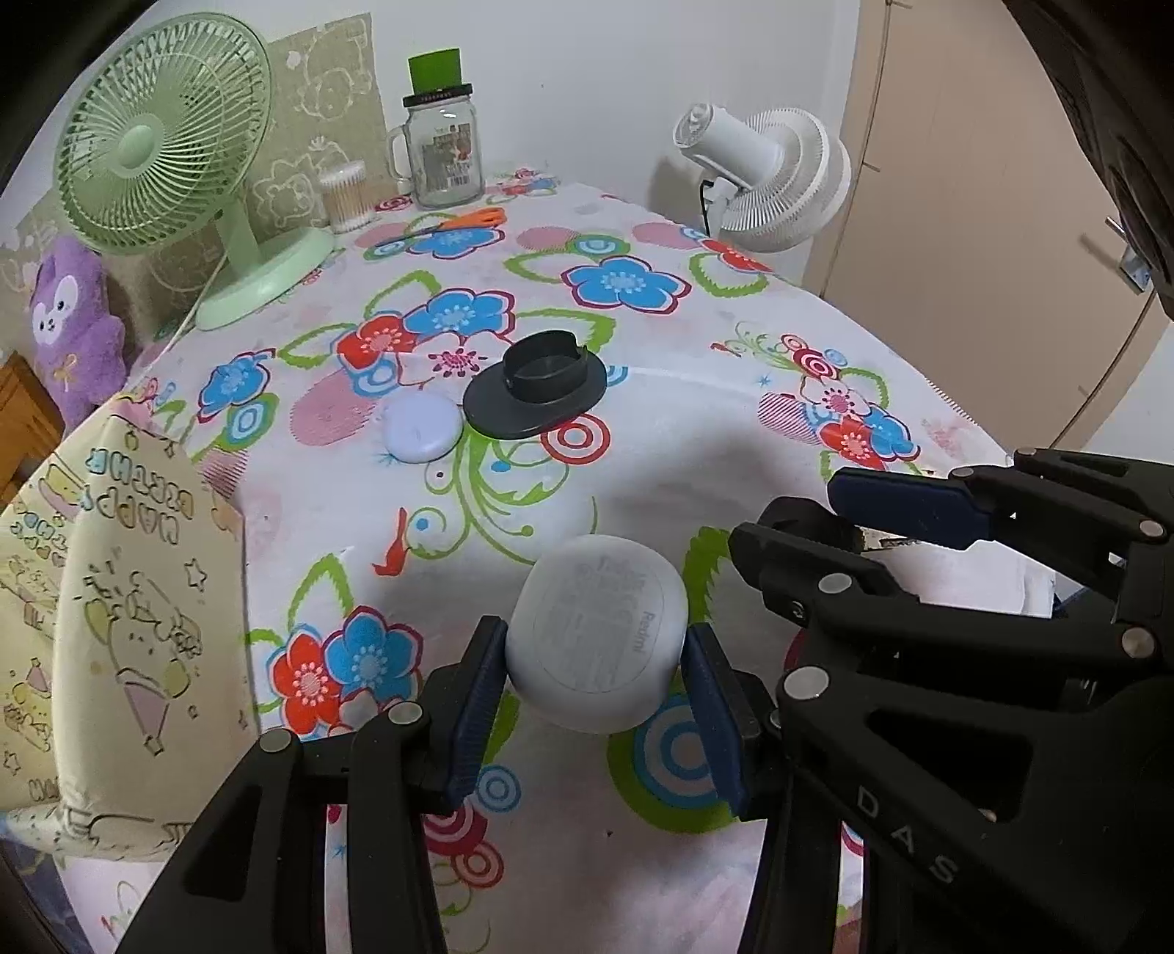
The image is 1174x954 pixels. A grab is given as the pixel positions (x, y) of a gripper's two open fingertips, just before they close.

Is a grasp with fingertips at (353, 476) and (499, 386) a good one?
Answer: No

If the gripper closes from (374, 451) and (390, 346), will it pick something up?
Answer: No

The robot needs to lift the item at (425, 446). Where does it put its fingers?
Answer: [[365, 434], [484, 423]]

